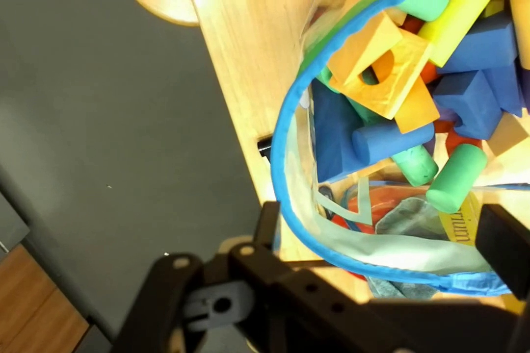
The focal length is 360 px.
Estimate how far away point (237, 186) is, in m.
1.944
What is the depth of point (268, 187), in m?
0.657
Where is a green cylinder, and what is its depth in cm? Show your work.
Location: (450, 188)
Edges: (437, 209), (475, 146)
Size in pixels = sqrt((475 - 437)^2 + (209 - 146)^2) = 74 px
Real size ≈ 8.3 cm
Depth = focal length * real size / size in pixels = 360 * 8.3 / 74 = 40.4 cm
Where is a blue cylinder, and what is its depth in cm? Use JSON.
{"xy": [378, 138], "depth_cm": 36.1}
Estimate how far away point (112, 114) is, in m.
1.759
